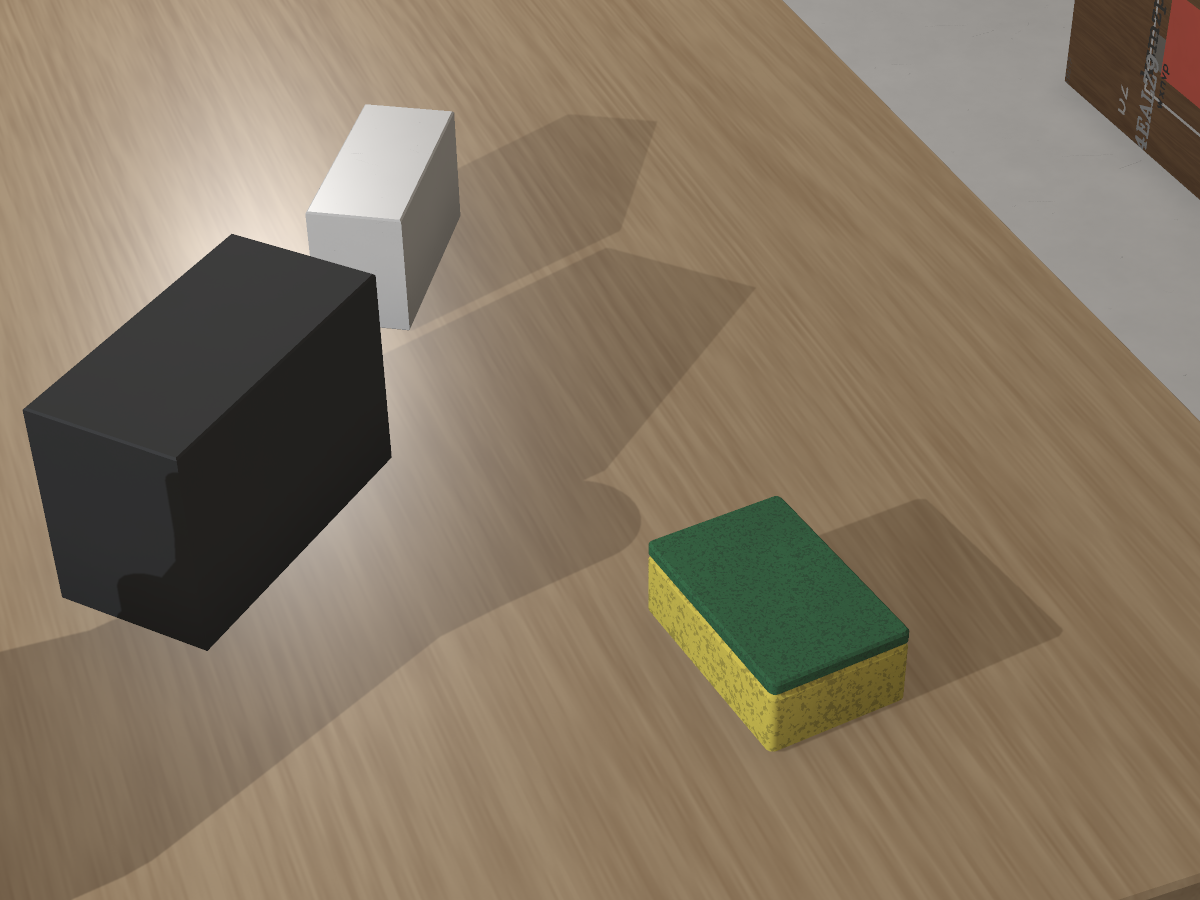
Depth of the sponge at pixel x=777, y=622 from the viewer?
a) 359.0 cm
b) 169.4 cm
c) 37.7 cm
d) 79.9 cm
d
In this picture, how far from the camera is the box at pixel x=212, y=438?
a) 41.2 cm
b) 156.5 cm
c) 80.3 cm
c
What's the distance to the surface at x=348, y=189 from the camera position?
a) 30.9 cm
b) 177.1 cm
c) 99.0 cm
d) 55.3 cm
c
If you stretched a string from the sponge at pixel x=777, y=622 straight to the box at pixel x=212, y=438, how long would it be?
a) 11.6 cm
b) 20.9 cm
b
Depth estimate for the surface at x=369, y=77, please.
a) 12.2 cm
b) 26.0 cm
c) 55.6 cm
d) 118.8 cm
d
